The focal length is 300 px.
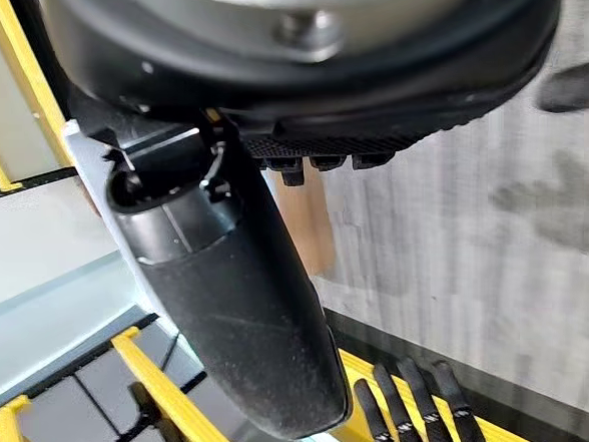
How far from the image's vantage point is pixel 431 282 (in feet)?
2.546

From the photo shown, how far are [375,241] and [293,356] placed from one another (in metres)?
0.804

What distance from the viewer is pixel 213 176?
55mm

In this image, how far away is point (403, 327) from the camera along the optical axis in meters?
0.915

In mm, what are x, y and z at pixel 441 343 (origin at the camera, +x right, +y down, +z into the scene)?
(418, 349, 843)

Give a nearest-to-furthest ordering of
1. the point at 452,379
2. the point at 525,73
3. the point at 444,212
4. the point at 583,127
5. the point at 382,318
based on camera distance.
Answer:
the point at 525,73 < the point at 452,379 < the point at 583,127 < the point at 444,212 < the point at 382,318

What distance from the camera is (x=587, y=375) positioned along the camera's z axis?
611 millimetres

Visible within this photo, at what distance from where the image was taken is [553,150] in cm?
51.6

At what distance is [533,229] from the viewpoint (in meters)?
0.580

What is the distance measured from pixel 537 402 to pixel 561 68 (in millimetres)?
743

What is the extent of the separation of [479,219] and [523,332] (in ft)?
0.929

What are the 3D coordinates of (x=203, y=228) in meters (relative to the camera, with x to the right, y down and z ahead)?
(-0.016, 0.001, 0.055)

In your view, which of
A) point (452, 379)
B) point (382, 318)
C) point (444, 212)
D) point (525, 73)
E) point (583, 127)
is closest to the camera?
point (525, 73)

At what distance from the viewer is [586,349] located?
1.950ft

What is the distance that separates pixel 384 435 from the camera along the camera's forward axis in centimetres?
23.5

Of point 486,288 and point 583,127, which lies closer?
point 583,127

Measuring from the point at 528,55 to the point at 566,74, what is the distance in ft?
1.945

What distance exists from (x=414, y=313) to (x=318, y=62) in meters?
0.931

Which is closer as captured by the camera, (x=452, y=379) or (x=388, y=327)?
(x=452, y=379)

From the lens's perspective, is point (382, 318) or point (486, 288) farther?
point (382, 318)

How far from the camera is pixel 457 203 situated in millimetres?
655

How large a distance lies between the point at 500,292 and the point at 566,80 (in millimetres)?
424

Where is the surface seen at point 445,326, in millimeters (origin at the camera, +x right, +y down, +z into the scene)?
(409, 286, 805)
